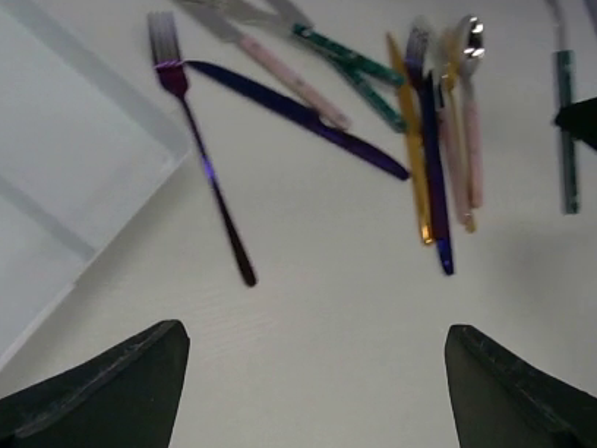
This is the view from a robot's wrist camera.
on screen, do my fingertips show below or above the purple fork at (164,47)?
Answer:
below
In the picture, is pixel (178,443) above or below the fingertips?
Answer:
below
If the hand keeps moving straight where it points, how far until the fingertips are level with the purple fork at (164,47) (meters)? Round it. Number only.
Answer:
0.32
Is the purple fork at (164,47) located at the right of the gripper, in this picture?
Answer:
no
